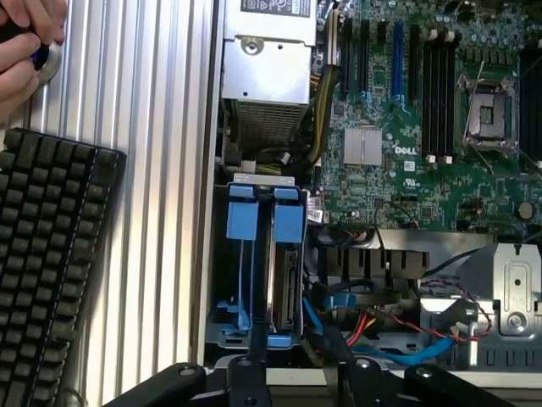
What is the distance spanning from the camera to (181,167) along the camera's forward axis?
0.395 m

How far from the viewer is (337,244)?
0.361 metres

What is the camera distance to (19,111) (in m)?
0.380

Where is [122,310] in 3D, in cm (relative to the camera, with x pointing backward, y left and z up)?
(-38.2, 17.1, -11.9)

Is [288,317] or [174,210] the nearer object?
[288,317]

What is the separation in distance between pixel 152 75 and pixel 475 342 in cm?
41.9

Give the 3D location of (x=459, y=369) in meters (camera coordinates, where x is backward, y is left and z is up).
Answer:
(-0.251, -0.144, -0.123)

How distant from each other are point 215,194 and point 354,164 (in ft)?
0.645

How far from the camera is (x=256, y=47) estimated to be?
23.4cm

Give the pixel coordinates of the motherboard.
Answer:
(406, 127)

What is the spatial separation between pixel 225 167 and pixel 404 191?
8.94 inches

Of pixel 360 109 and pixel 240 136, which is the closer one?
pixel 240 136

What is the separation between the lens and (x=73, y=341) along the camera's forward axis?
0.351 metres

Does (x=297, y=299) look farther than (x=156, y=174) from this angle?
No

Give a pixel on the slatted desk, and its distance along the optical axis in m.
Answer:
[153,170], 0.392 m

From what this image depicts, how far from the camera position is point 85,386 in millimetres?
372

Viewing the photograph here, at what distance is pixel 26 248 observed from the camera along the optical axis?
1.122 ft

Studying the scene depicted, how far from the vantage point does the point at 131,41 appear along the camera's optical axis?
0.397 metres

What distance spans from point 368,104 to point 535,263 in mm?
226
